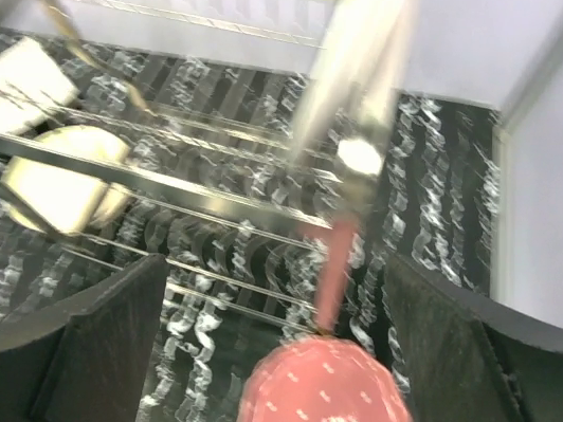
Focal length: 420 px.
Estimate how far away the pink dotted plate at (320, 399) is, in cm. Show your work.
Physical size ~ 19.1 cm
Edge pixels: (243, 397), (400, 397)
Size in the image = 400 - 243 = 157 px
Depth = focal length * physical size / size in the image = 420 * 19.1 / 157 = 51.1 cm
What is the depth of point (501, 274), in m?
0.61
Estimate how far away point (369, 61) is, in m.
0.24
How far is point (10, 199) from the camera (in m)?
0.47
